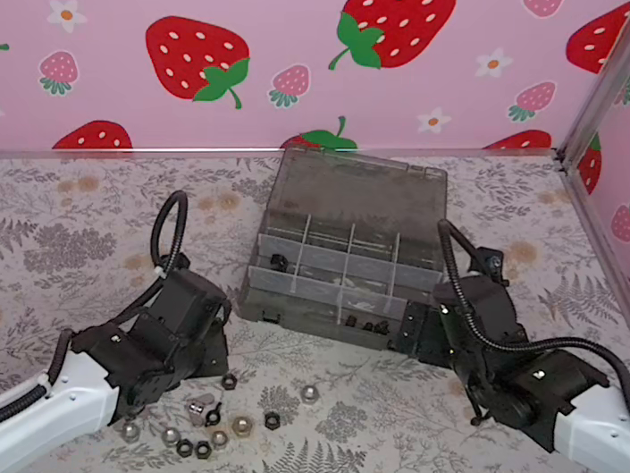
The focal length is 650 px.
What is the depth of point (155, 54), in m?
1.107
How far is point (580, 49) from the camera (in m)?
1.100
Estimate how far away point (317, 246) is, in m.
1.084
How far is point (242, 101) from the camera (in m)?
1.187
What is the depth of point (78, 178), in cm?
120.2
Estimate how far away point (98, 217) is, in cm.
114.2
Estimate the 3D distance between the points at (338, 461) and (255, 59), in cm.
65.3
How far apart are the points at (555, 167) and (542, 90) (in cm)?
16.0
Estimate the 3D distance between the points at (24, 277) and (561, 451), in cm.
80.0
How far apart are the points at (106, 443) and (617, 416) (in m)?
0.616
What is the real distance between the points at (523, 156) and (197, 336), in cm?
87.6
